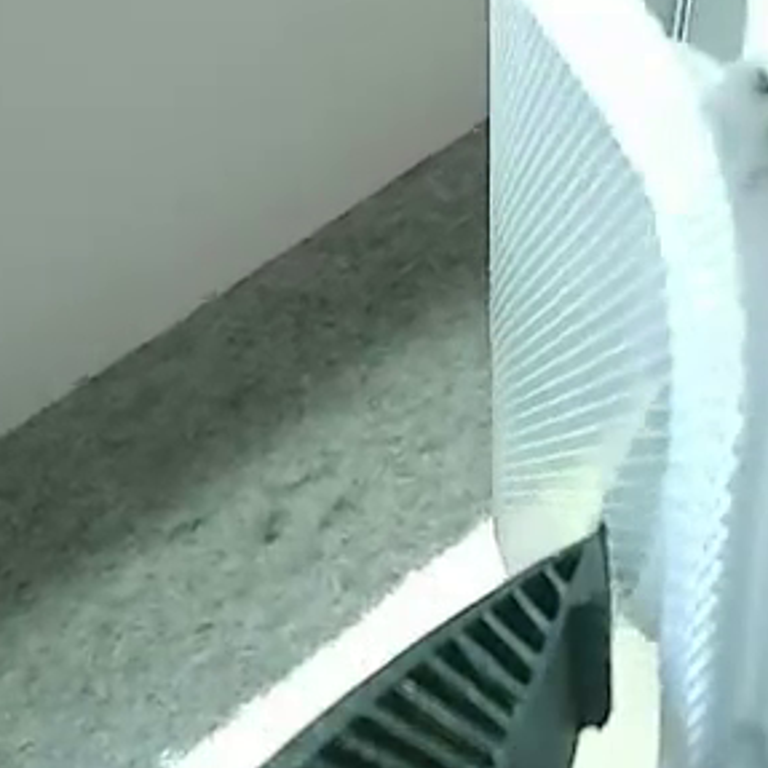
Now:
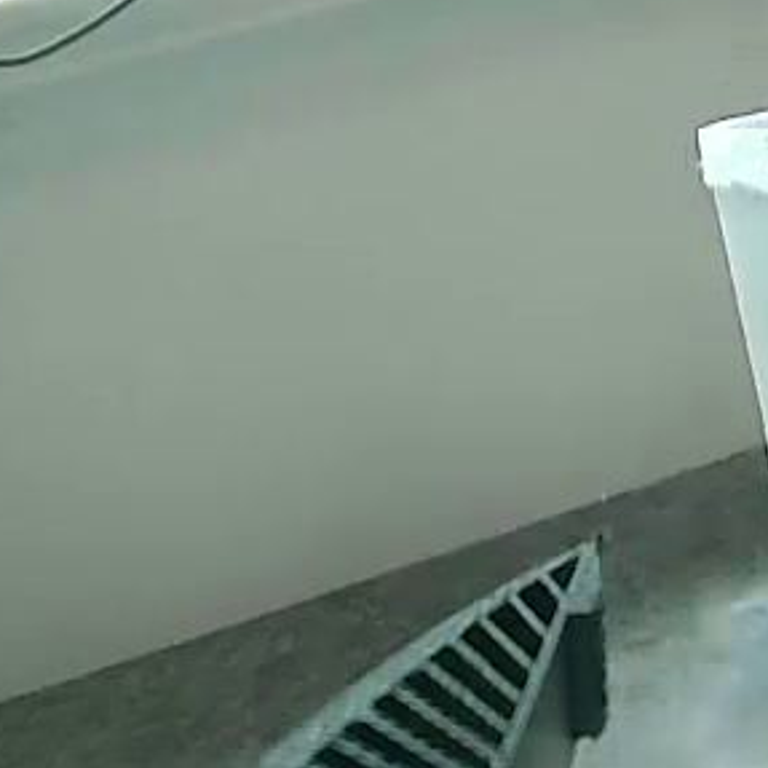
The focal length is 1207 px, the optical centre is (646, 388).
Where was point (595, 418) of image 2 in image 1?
[90, 255]
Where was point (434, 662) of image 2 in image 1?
on the gripper
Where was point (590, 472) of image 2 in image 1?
[106, 317]
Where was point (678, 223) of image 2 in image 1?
out of view
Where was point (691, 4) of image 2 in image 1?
out of view
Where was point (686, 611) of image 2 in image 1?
[248, 458]
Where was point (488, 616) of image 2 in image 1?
on the gripper
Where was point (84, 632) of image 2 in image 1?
out of view
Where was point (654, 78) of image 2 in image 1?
out of view
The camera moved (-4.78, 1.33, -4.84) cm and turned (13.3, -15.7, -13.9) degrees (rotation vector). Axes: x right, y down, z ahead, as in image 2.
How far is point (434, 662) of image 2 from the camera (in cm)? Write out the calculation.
In image 1: it moves with the camera, so can't triangulate
Estimated depth ≈ 11.8 cm
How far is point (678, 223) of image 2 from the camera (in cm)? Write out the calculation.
In image 1: out of view, so can't triangulate
Estimated depth ≈ 50.6 cm
